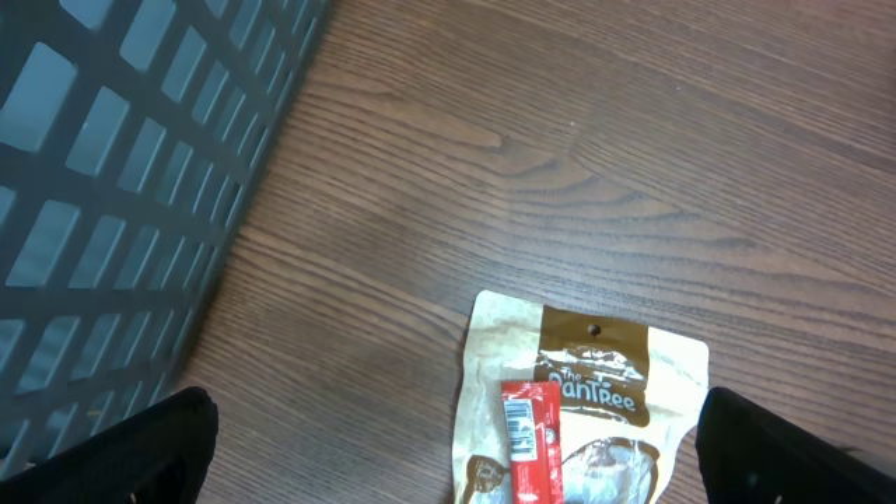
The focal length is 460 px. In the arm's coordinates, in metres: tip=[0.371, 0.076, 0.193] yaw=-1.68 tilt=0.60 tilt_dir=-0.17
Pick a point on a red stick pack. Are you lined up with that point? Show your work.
Red stick pack: at (529, 398)
Where the gripper would land if lowered straight down: (435, 351)
Gap right in the picture ≈ 0.054 m
Gap up in the picture ≈ -0.024 m
Picture right, in the arm's axes = (cos(yaw), sin(yaw)) = (cos(-1.68), sin(-1.68)) = (-0.109, -0.994)
Picture up, in the arm's axes = (-sin(yaw), cos(yaw)) = (0.994, -0.109)
Move = gap right × picture right + gap up × picture up = 0.054 × (-0.109, -0.994) + (-0.024) × (0.994, -0.109) = (-0.030, -0.051) m
New position = tip + move = (0.371, 0.076) + (-0.030, -0.051) = (0.341, 0.025) m
Length of the move = √((-0.030)² + (-0.051)²) = 0.059 m
Lined up (within 0.02 m)? 0.059 ≥ 0.02, so no
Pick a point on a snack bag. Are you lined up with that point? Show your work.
Snack bag: at (626, 368)
Where the gripper would land if lowered straight down: (435, 351)
Gap right in the picture ≈ 0.117 m
Gap up in the picture ≈ -0.009 m
Picture right, in the arm's axes = (cos(yaw), sin(yaw)) = (cos(-1.68), sin(-1.68)) = (-0.109, -0.994)
Picture up, in the arm's axes = (-sin(yaw), cos(yaw)) = (0.994, -0.109)
Move = gap right × picture right + gap up × picture up = 0.117 × (-0.109, -0.994) + (-0.009) × (0.994, -0.109) = (-0.022, -0.115) m
New position = tip + move = (0.371, 0.076) + (-0.022, -0.115) = (0.349, -0.039) m
Length of the move = √((-0.022)² + (-0.115)²) = 0.117 m
Lined up (within 0.02 m)? 0.117 ≥ 0.02, so no
